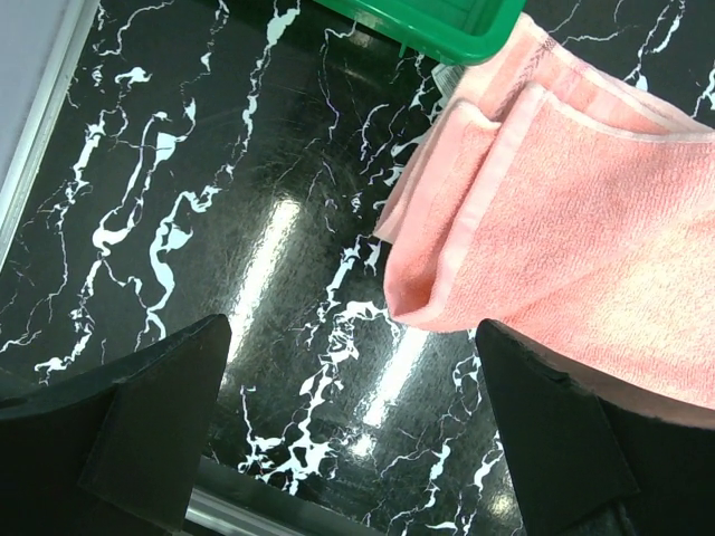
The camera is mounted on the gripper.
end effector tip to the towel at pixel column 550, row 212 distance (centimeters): 19
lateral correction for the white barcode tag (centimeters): 6 right
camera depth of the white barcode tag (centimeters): 28
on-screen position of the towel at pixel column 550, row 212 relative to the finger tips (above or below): above
